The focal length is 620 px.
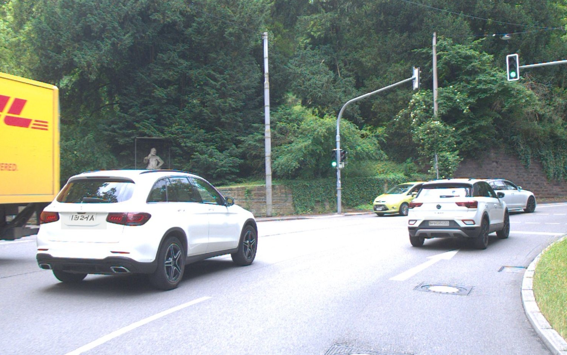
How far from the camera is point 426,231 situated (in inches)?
537

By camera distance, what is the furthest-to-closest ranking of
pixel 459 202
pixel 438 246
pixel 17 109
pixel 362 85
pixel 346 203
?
1. pixel 362 85
2. pixel 346 203
3. pixel 438 246
4. pixel 459 202
5. pixel 17 109

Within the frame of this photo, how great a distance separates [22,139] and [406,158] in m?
31.9

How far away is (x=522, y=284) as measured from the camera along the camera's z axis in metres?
9.43

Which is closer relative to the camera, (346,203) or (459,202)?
(459,202)

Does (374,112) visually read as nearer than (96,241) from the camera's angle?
No

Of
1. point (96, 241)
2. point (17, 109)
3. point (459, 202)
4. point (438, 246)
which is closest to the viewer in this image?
point (96, 241)

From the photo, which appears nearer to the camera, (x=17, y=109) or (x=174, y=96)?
(x=17, y=109)

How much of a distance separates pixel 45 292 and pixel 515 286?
6.82m

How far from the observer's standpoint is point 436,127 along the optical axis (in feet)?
118

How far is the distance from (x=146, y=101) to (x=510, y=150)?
22.6 m

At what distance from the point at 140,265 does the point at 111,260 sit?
0.46 meters

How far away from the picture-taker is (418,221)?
13.7 meters

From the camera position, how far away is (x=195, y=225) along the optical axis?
9.37 m

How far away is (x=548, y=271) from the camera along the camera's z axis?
917 centimetres

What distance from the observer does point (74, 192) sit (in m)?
7.95

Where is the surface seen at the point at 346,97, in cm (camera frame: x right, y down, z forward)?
(393, -477, 3822)

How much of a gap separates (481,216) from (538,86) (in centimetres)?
2631

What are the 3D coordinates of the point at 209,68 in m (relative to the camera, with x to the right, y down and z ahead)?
(-4.21, -5.88, 34.80)

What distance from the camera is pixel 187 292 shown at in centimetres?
853

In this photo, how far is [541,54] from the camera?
39.2 metres

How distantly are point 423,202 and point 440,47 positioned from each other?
25.3 metres

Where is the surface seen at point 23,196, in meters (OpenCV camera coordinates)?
(-4.78, 0.33, 11.41)
